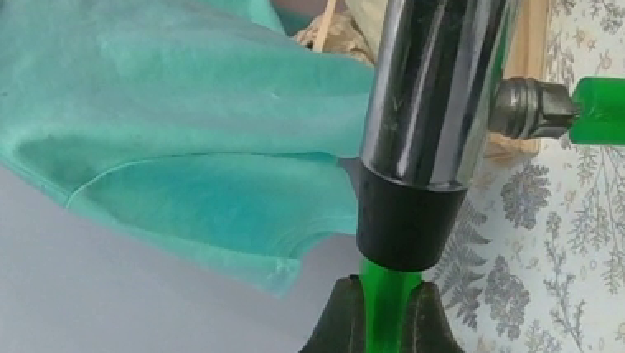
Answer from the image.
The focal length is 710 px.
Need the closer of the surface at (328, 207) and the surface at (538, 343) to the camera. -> The surface at (328, 207).
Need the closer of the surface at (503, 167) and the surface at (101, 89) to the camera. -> The surface at (101, 89).
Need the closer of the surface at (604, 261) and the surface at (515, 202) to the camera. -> The surface at (604, 261).
